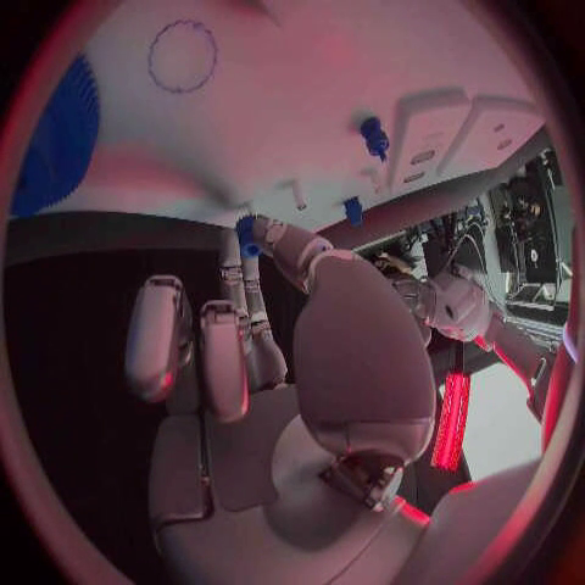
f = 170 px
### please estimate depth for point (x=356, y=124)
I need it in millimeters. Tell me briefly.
About 77mm.

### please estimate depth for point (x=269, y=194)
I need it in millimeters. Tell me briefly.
About 133mm.

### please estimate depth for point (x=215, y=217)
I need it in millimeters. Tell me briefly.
About 135mm.

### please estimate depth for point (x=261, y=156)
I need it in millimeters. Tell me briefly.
About 89mm.

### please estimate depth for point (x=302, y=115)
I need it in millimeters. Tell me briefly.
About 67mm.

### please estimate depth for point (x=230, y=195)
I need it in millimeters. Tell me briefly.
About 116mm.

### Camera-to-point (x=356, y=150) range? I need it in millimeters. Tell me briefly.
Roughly 100mm.

